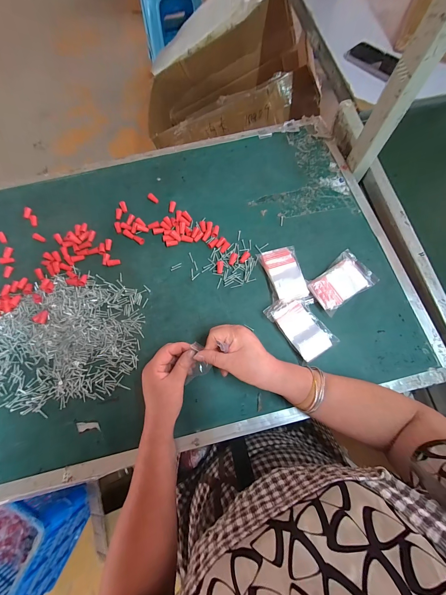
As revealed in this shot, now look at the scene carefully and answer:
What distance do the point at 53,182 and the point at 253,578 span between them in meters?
0.702

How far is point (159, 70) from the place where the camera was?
105.4cm

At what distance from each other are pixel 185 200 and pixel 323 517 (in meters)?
0.519

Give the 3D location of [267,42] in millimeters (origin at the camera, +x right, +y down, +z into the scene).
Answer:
(186, -1056, 1008)

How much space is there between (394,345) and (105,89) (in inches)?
96.21

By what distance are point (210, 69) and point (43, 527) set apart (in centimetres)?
176.3

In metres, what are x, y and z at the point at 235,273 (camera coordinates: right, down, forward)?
(0.023, -0.045, 0.450)

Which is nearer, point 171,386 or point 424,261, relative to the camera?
point 171,386

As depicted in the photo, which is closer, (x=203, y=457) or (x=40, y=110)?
(x=203, y=457)

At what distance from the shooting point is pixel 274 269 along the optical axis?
16.94 inches

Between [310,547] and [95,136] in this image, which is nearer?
[310,547]

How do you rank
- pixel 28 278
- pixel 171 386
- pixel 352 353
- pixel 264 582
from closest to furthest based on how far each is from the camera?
1. pixel 264 582
2. pixel 171 386
3. pixel 352 353
4. pixel 28 278

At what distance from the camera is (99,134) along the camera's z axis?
5.495 ft

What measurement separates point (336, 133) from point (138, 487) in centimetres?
78.7

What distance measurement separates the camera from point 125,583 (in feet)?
0.899

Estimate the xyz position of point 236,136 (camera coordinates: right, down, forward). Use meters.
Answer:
(0.032, -0.374, 0.565)

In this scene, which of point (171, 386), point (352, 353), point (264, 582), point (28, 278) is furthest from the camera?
point (28, 278)

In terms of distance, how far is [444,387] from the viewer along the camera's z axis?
1.416 feet

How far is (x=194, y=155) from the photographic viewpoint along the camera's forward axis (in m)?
0.547

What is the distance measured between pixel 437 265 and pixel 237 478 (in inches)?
32.88

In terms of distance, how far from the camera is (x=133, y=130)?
173.5cm

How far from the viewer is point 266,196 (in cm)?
50.6

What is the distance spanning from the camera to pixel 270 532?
21.3 cm
